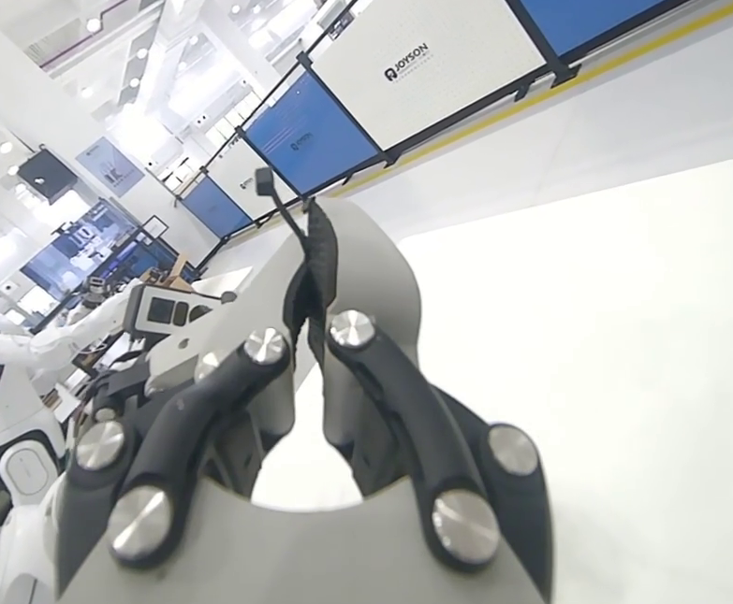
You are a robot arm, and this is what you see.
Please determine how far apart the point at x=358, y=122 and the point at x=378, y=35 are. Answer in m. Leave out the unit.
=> 0.71
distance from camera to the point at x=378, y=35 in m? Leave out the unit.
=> 2.45
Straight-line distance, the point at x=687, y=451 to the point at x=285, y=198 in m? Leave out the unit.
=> 4.24
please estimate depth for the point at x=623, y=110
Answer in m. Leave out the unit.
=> 1.73
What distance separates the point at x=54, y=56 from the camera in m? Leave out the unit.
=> 5.71
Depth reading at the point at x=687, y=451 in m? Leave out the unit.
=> 0.31
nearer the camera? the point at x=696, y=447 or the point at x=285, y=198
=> point at x=696, y=447
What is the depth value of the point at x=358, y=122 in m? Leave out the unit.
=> 3.09
